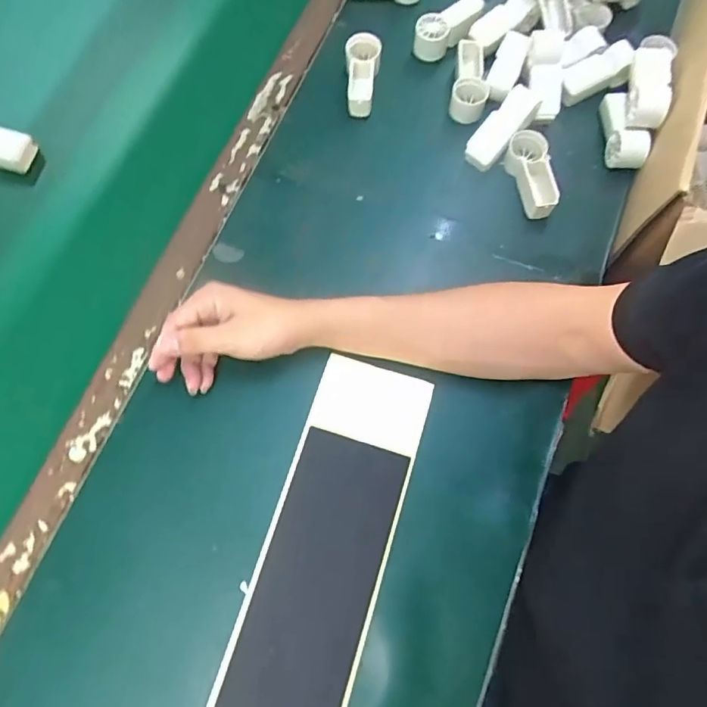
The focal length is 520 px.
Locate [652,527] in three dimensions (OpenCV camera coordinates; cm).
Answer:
(20.8, 12.2, 36.4)

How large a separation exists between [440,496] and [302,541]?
0.443 ft

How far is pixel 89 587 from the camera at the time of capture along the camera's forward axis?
464mm

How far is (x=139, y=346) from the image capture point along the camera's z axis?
530 millimetres

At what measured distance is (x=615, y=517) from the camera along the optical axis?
0.388 m

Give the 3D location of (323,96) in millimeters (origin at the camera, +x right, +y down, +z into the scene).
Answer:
(-36, -306, 621)

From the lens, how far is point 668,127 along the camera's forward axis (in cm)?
53.7

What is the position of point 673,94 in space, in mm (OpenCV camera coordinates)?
(324, -263, 529)

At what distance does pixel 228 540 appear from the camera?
18.98 inches

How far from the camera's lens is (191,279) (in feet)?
1.816

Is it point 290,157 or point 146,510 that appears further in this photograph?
point 290,157

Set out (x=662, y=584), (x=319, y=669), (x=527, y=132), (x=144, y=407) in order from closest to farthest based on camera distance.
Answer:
(x=662, y=584)
(x=319, y=669)
(x=144, y=407)
(x=527, y=132)

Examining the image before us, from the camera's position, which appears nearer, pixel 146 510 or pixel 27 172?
pixel 146 510

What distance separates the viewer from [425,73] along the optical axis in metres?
0.630

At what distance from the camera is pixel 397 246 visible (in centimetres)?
56.3

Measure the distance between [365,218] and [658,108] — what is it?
1.044 ft

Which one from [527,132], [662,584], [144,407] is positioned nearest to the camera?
[662,584]

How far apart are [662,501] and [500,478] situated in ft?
0.498

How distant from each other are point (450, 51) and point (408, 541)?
56.1cm

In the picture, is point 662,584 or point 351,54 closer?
point 662,584

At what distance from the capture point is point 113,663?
0.447 meters

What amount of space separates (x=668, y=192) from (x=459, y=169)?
21.1 centimetres

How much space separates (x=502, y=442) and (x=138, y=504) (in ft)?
1.132
